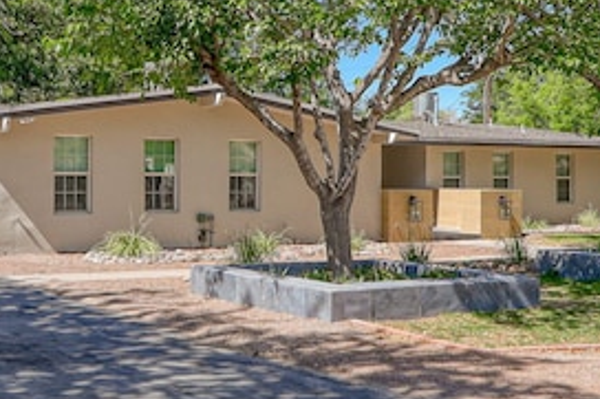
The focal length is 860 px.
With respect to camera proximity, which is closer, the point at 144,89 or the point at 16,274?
the point at 144,89

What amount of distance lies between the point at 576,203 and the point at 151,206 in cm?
1560

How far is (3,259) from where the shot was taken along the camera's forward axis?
16.5 metres

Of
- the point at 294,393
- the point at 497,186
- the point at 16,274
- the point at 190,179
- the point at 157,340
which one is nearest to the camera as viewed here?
the point at 294,393

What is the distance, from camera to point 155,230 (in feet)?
63.0

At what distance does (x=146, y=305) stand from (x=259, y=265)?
7.08 feet

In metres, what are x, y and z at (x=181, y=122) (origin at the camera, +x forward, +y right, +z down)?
(19.51, -2.70, -1.77)

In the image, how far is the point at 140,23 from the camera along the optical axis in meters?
10.2

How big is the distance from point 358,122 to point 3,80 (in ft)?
63.7

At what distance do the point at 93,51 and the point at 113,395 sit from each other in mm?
5563

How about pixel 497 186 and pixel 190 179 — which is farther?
pixel 497 186

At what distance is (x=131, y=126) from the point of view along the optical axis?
18.9 meters

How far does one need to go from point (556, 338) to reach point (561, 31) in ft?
13.3

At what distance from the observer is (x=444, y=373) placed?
8346 mm

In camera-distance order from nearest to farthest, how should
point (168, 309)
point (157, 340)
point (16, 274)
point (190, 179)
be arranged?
point (157, 340)
point (168, 309)
point (16, 274)
point (190, 179)

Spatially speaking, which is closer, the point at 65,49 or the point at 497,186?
the point at 65,49

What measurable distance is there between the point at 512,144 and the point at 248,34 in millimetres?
17910

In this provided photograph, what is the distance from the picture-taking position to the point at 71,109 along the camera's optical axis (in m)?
17.5

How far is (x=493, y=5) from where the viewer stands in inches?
416

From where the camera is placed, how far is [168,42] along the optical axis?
10.4 meters

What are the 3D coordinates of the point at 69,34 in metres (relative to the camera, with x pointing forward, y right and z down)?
(10.81, -2.99, -2.16)

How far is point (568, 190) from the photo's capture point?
29295 mm

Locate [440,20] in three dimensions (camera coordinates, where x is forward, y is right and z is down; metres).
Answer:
(12.44, 1.90, -2.50)
